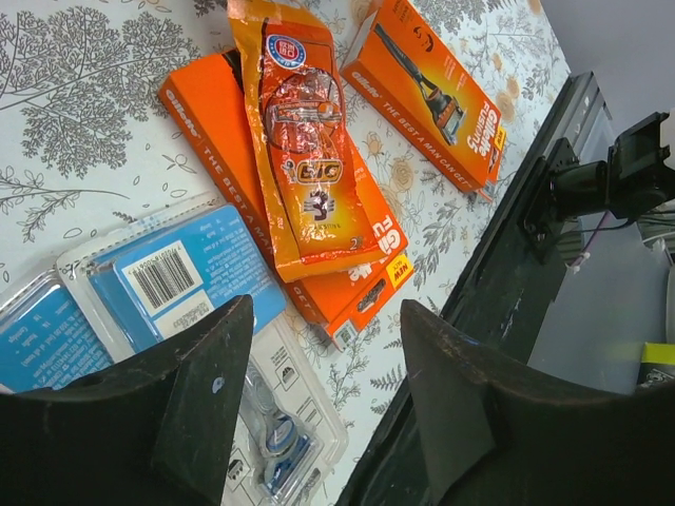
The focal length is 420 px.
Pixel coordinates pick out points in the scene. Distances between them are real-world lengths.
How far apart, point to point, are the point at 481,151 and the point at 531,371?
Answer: 36.6 cm
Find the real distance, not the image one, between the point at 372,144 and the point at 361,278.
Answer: 12.4 cm
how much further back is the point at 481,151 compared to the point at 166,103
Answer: 16.7 cm
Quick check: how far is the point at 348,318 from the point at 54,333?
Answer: 17.1 cm
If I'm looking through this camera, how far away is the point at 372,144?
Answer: 34.6 cm
